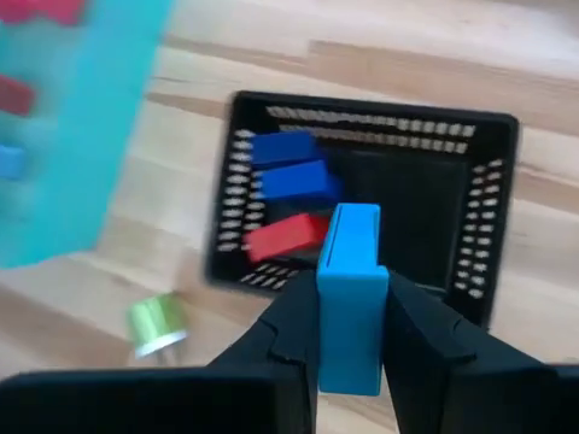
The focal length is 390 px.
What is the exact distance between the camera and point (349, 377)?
9.1 centimetres

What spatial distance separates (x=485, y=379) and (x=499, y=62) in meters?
0.242

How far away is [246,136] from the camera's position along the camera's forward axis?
0.230 m

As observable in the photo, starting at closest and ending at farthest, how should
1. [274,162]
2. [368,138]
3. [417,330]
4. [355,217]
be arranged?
[417,330]
[355,217]
[274,162]
[368,138]

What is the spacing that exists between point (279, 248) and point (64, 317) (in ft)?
0.714

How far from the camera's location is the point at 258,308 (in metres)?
0.272

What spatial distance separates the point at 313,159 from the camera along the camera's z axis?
0.200 meters

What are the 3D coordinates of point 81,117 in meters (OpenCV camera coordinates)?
(-0.133, -0.064, 0.258)

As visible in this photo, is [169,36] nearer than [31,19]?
Yes

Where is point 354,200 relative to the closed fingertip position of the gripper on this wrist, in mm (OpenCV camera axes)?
(24, -29, 143)

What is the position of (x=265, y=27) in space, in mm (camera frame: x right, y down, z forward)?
(-16, -135, 278)

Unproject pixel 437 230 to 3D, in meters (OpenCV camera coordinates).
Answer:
(0.091, 0.009, 0.236)

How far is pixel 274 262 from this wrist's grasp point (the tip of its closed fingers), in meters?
0.137

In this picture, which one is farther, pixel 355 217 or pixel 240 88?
pixel 240 88

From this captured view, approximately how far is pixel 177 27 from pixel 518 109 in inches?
9.66

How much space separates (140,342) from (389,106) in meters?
0.215

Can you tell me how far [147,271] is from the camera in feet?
0.981

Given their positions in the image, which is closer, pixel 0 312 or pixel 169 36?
pixel 169 36

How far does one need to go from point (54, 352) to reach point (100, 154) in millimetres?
164

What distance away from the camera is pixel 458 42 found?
239mm

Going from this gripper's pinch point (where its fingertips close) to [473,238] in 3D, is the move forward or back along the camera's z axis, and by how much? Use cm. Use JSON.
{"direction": "forward", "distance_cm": 9.9}

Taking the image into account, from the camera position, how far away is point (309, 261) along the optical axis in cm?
24.5

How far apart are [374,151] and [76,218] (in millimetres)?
213

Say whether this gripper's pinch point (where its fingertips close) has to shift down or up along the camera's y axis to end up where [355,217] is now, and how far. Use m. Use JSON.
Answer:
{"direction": "up", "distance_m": 0.018}

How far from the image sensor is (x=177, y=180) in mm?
294

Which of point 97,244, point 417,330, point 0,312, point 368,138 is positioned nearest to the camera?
point 417,330

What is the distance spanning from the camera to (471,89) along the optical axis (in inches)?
9.29
